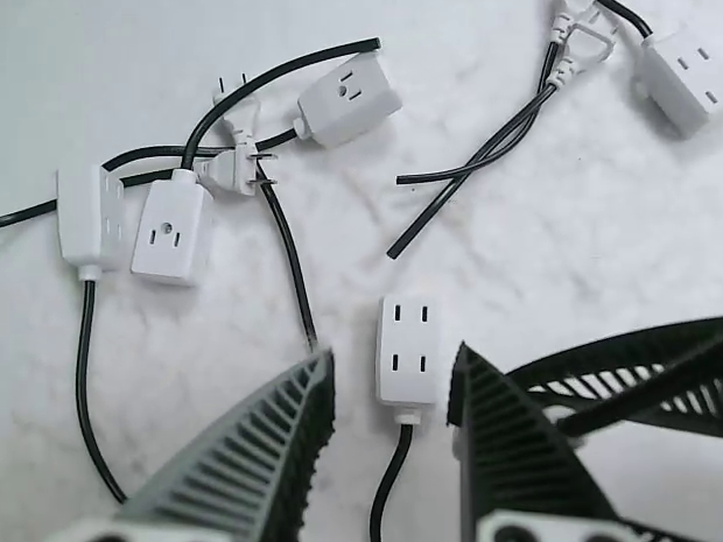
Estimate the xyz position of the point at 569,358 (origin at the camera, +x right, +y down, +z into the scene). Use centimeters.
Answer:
(4.7, 2.0, 11.9)

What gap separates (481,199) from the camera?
0.27 metres

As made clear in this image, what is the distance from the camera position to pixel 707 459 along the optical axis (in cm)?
22.3

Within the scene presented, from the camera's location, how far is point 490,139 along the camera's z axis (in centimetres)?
26.9

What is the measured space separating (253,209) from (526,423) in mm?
208

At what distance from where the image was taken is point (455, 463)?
9.16 inches

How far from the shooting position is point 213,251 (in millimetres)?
271

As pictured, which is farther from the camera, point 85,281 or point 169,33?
point 169,33

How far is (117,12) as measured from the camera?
32.0 cm

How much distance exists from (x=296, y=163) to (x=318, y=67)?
6.0 cm

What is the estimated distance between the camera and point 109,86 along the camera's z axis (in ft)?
1.00

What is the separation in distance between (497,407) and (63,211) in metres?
0.23

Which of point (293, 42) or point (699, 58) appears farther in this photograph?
point (293, 42)

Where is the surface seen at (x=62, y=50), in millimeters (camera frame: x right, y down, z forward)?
(-179, -132, 316)

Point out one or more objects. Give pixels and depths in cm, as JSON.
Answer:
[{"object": "loose two-prong plug", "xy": [234, 169], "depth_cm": 26.1}, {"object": "white two-slot outlet socket", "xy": [406, 349], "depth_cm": 22.9}]

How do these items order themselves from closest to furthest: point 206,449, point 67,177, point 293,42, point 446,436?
1. point 206,449
2. point 446,436
3. point 67,177
4. point 293,42

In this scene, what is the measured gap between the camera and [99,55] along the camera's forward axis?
0.31 metres

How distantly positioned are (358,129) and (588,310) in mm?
143
